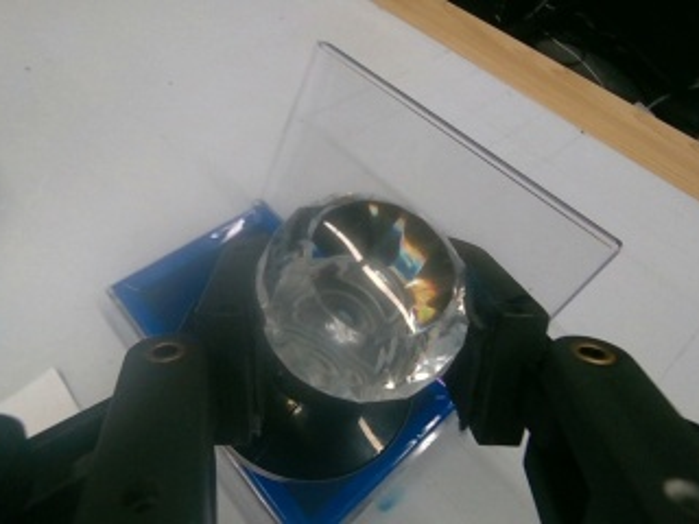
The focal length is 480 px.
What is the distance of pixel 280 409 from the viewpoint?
95mm

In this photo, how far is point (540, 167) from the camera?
31.0 cm

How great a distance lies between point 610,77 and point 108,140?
174.9 centimetres

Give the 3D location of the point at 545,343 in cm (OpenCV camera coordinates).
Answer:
(3.2, 1.4, 8.2)

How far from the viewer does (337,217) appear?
9.4 cm

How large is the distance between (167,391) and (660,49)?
1.818 meters

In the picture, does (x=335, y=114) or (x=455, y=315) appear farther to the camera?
(x=335, y=114)

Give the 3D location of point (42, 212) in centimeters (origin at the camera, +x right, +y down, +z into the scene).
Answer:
(-16.1, -2.6, 23.5)

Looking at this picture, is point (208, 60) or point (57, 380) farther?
point (208, 60)

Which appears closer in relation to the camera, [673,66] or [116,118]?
[116,118]

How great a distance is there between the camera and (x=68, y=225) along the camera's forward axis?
0.232 meters

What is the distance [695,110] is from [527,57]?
1.345 metres

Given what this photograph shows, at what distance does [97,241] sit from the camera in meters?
0.230

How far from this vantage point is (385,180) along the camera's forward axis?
196mm

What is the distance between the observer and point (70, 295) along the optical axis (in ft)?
0.689

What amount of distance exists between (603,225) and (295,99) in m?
0.205

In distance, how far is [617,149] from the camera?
0.331 m

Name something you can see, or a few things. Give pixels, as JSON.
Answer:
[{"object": "clear faceted knob", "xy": [361, 295]}]
